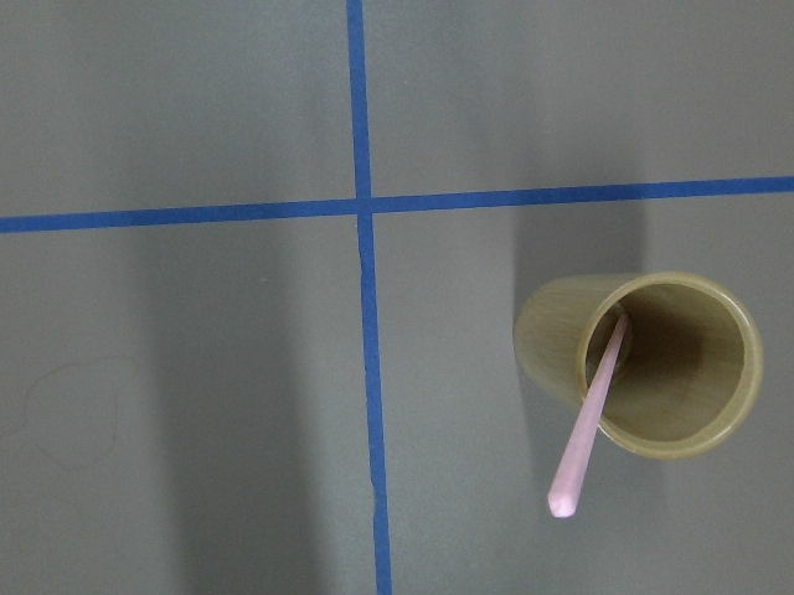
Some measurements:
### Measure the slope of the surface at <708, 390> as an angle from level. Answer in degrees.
90

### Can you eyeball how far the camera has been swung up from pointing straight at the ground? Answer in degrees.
3

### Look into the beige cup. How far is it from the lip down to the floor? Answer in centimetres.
11.9

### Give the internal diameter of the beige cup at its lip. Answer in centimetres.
7.4

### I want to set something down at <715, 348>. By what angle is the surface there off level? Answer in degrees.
90

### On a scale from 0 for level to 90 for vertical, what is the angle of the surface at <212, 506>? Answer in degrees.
0

